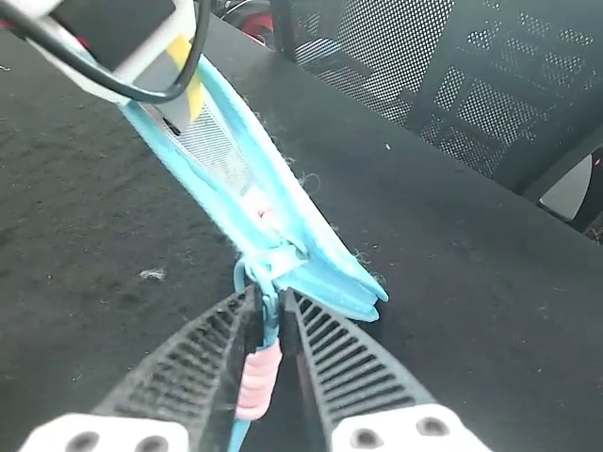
Q: What distance separates point (295, 147) from the camera in millimetres? A rough figure will do. Write numbers in words.
A: four hundred forty-six millimetres
Q: Compare the depth of point (90, 194) and point (461, 379). Which is farther?
A: point (90, 194)
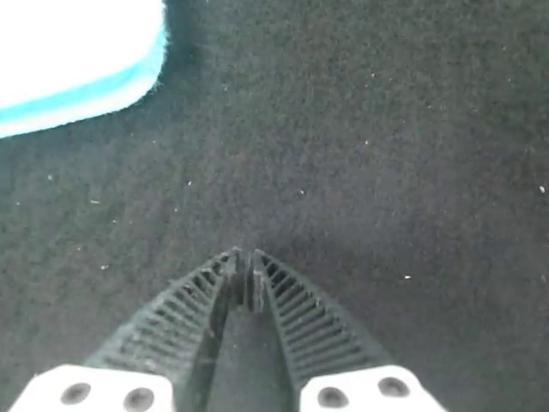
Q: What distance separates point (54, 227) from the camera in millimetres? A rough figure will do. Write numbers in words.
A: one hundred forty-three millimetres
